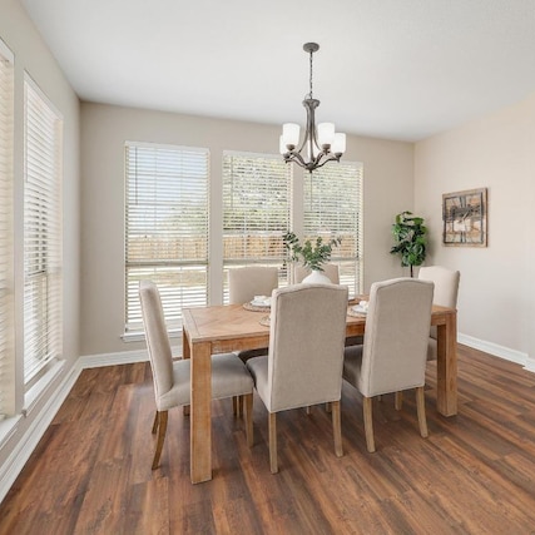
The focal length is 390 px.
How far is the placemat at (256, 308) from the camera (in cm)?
296.5
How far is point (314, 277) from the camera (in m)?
3.012
